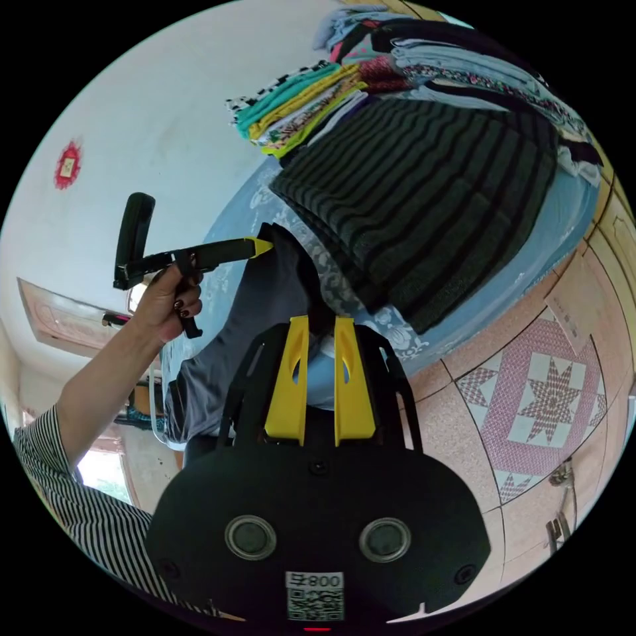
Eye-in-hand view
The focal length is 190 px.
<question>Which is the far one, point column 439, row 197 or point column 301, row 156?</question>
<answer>Point column 301, row 156.</answer>
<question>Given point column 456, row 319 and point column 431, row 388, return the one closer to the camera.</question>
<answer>Point column 456, row 319.</answer>
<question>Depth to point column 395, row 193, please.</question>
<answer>237 mm.</answer>
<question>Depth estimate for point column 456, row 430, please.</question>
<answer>800 mm.</answer>
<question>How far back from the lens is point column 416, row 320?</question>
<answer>202 mm.</answer>
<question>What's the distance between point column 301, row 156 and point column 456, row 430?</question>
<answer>1417 mm.</answer>
